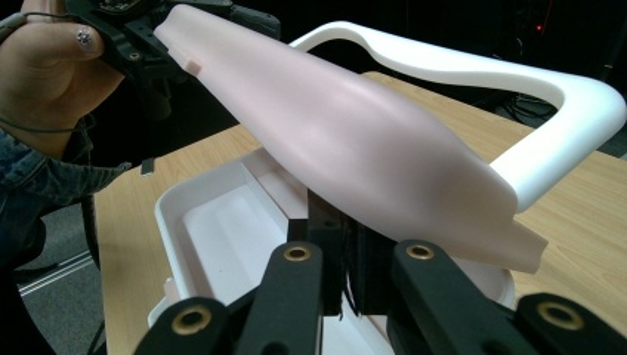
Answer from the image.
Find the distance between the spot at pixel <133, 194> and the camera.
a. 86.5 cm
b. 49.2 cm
b. 49.2 cm
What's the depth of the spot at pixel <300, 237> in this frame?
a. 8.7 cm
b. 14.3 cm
a. 8.7 cm
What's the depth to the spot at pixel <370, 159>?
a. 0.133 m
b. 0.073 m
b. 0.073 m
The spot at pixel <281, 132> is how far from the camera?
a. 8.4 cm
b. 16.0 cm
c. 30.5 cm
a. 8.4 cm
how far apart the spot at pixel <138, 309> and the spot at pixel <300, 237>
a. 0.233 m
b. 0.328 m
b. 0.328 m
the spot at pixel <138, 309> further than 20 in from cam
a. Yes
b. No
b. No
